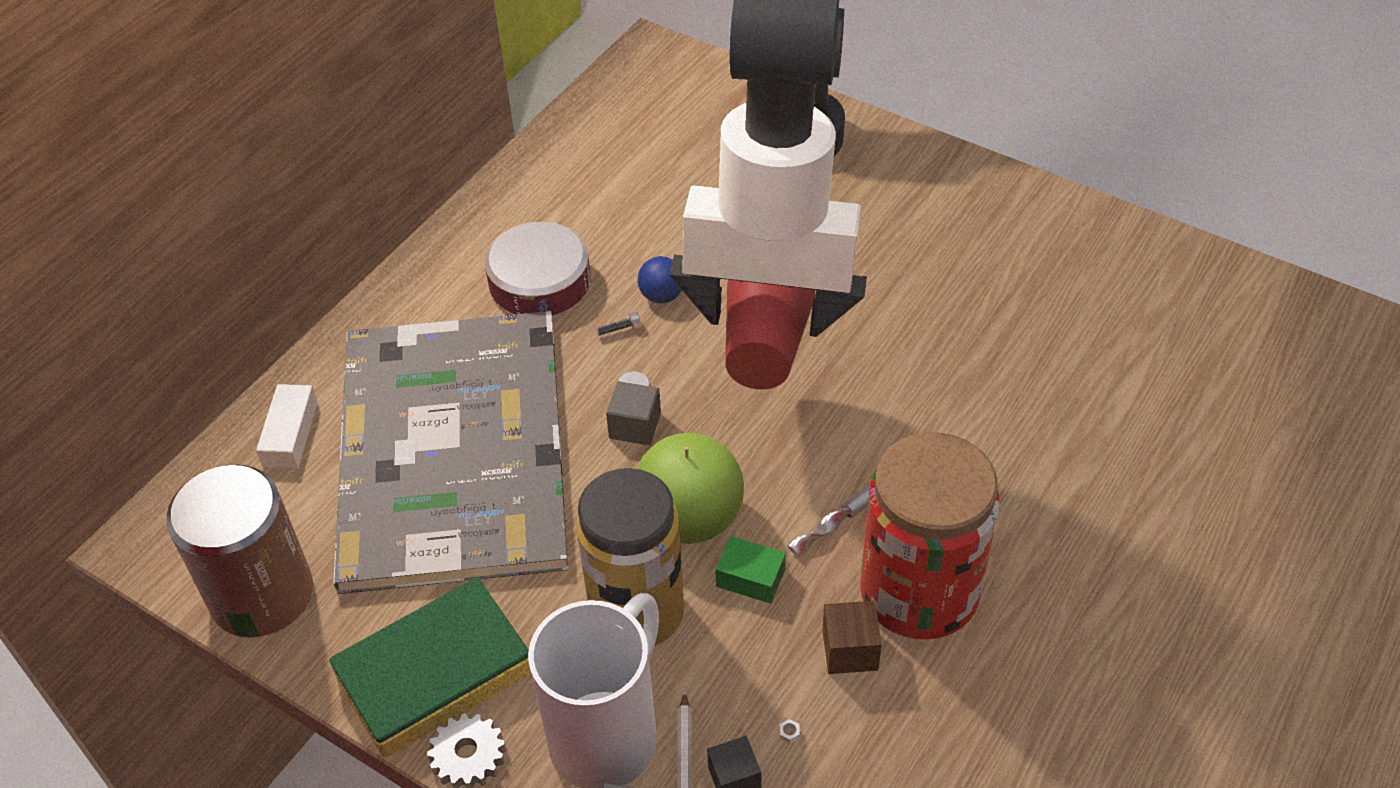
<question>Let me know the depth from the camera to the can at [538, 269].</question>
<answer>125 cm</answer>
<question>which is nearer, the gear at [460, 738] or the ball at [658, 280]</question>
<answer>the gear</answer>
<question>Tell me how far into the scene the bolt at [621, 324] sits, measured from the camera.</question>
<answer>124 cm</answer>
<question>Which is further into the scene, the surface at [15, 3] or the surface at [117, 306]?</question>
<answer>the surface at [117, 306]</answer>
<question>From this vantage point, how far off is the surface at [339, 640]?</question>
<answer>108 cm</answer>
